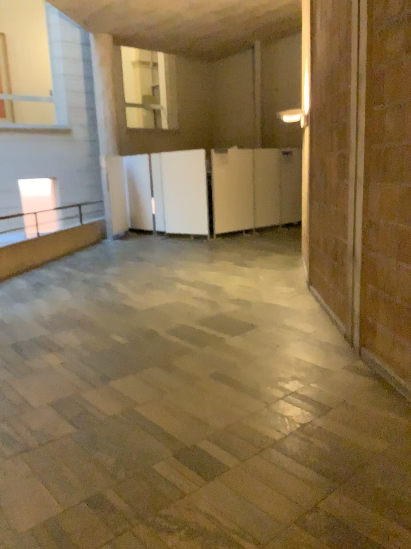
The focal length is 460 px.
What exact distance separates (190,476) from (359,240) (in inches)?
83.4

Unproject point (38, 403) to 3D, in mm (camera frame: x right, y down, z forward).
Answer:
(-1095, 887, 3029)

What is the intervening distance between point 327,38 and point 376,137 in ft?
4.40

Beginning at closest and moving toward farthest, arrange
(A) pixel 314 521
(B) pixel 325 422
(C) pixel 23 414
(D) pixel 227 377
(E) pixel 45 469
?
(A) pixel 314 521 → (E) pixel 45 469 → (B) pixel 325 422 → (C) pixel 23 414 → (D) pixel 227 377

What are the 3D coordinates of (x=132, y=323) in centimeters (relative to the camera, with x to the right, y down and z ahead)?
(-70, 54, 448)

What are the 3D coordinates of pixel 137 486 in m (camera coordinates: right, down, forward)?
(-0.32, 1.04, 2.19)

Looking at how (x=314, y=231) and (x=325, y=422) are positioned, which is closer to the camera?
(x=325, y=422)

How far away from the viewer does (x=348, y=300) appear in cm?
371

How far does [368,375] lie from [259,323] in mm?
1293

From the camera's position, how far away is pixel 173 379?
130 inches

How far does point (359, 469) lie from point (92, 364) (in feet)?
7.02

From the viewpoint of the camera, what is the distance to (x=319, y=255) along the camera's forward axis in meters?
4.76

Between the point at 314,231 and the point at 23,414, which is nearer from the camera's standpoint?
the point at 23,414

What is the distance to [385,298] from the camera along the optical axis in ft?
10.3

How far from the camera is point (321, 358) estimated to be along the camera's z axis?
11.6 feet

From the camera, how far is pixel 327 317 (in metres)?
4.40

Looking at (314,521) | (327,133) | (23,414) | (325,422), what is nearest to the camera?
(314,521)

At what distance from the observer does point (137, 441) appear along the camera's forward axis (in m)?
2.55

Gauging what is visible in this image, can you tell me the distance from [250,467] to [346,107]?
8.96 feet

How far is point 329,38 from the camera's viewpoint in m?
3.85

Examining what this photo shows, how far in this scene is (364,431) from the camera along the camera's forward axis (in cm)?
255

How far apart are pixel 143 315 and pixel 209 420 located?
213 centimetres
